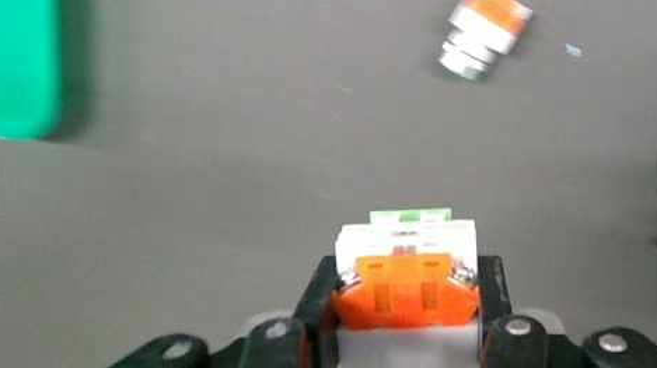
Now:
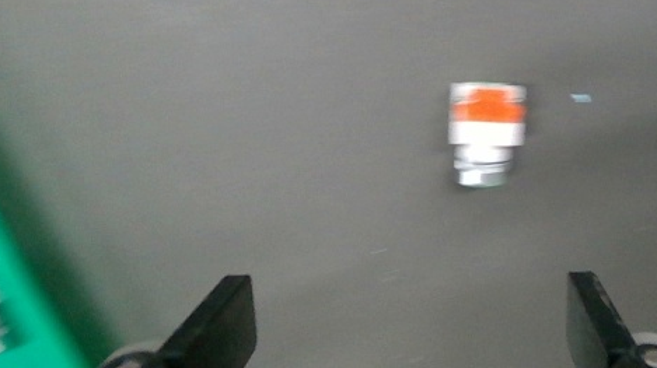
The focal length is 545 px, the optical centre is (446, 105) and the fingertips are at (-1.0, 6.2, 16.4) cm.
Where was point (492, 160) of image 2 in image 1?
[476, 56]
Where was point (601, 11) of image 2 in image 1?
out of view
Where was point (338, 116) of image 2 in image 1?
out of view
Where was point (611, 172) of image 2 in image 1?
[564, 125]
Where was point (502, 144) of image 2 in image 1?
[490, 46]
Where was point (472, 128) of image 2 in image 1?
[474, 18]
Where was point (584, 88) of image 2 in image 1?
[579, 44]
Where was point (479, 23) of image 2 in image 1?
out of view
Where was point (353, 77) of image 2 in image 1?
out of view
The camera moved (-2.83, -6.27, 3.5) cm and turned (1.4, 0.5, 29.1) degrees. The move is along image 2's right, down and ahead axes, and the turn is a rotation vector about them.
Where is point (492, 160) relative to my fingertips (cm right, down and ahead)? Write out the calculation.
Match in image 1: (476, 56)
Lens distortion: small
Without the rotation = (476, 56) rotated by (-1.4, -0.5, -29.1) degrees = (447, 62)
Disparity in y = 62 - 160 = -98 px
Pixels from centre = 62 - 105 = -43 px
Depth = (focal length × move down - pixels from centre × move ahead) / disparity = (545 × (-6.27) - (-43) × 3.5) / (-98) = (-3417.15 - (-150.5)) / (-98) = -3266.65 / (-98) = 33.3 cm
Right of the camera = (x - centre x) × depth / focal length = (492 - 446) × 33.3 / 545 = 2.8 cm
Down from the camera = (y - centre y) × depth / focal length = (160 - 105) × 33.3 / 545 = 3.4 cm
Offset = (right, down, depth) - fingertips = (2.8, 3.4, 33.3) - (-1.0, 6.2, 16.4) = (3.8, -2.8, 16.9) cm
Is that point where the fingertips would close? no
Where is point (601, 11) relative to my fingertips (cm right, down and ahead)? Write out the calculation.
Match in image 1: out of view, so can't triangulate
Depth by eye ≈ 33.6 cm
Right of the camera = (x - centre x) × depth / focal length = (601 - 446) × 33.6 / 545 = 9.6 cm
Down from the camera = (y - centre y) × depth / focal length = (11 - 105) × 33.6 / 545 = -5.8 cm
Offset = (right, down, depth) - fingertips = (9.6, -5.8, 33.6) - (-1.0, 6.2, 16.4) = (10.6, -12.0, 17.2) cm
Is that point where the fingertips would close? no
